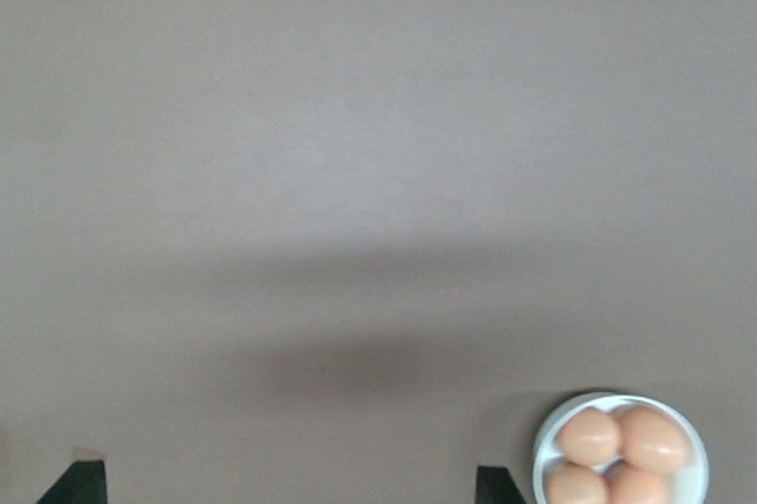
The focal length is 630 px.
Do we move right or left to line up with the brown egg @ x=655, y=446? right
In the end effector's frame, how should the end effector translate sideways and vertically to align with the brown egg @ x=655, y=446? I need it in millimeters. 237 mm right, then 110 mm down
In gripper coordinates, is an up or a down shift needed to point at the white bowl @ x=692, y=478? down
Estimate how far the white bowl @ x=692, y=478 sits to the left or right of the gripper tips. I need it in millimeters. 270 mm right
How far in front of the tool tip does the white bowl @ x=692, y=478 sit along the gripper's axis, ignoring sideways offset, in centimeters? roughly 27.0 cm
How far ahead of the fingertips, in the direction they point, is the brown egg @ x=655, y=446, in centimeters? roughly 26.2 cm
